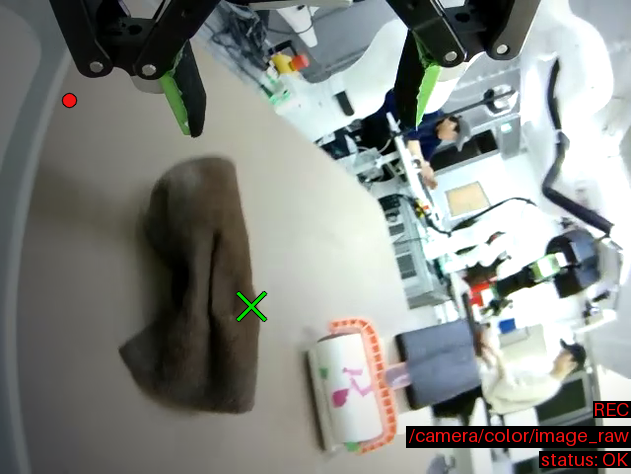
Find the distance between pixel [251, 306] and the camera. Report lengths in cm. Roughly 21.2cm.
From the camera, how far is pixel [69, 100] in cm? Looks like 18.8cm.
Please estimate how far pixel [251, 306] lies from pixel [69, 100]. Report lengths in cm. It comes to 18.4cm.
